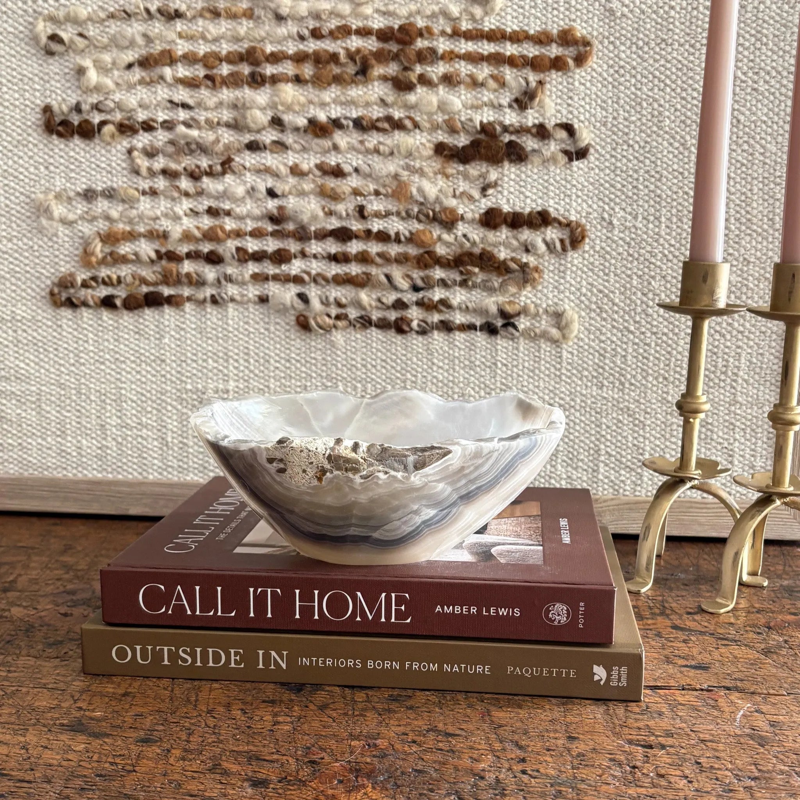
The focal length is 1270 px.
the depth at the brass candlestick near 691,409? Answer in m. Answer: 0.747
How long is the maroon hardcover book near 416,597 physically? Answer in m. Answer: 0.269
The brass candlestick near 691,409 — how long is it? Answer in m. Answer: 0.197
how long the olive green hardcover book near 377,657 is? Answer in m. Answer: 0.289
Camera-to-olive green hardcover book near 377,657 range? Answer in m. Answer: 0.661
